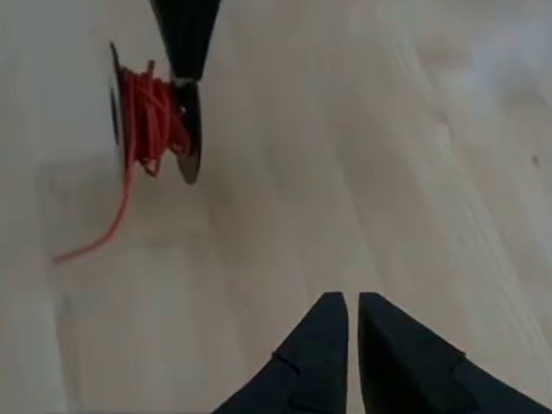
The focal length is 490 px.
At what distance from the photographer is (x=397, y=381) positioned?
2.78 inches

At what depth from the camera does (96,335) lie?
25.0 centimetres

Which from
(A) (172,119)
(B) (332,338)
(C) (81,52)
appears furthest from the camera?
(C) (81,52)

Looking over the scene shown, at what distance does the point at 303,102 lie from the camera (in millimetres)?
325

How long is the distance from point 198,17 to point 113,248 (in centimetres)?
12.9

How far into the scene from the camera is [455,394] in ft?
0.20

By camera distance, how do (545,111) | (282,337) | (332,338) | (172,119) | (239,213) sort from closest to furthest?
(332,338) → (172,119) → (282,337) → (239,213) → (545,111)

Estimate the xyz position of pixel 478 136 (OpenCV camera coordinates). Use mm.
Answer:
(140, -49, 335)

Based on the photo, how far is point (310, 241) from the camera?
11.29 inches

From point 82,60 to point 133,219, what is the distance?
0.370 ft

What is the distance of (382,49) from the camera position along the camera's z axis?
35.3 centimetres

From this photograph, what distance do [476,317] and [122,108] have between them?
0.22 m

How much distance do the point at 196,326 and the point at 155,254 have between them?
45mm

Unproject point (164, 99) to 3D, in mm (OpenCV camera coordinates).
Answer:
(-51, -49, 232)

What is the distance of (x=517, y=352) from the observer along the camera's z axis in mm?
275

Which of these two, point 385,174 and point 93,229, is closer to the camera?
point 93,229

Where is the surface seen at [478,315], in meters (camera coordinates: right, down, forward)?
(0.119, 0.064, 0.281)

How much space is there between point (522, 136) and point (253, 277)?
21.7 centimetres

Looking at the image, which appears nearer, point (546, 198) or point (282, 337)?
point (282, 337)

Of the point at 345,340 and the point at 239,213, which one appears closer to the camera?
the point at 345,340

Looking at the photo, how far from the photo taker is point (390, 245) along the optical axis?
29.2cm

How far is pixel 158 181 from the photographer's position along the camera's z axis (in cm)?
28.9

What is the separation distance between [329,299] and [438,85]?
292mm
